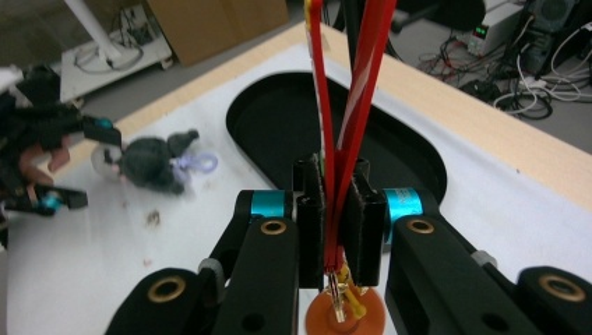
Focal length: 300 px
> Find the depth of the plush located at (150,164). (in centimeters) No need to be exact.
35 centimeters
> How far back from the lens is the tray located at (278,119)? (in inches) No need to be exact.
16 inches
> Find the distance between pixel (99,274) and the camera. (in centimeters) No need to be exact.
32 centimeters
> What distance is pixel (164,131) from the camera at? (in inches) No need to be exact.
18 inches
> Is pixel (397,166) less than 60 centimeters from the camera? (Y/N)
Y
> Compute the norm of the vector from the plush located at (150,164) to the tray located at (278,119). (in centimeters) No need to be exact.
17 centimeters
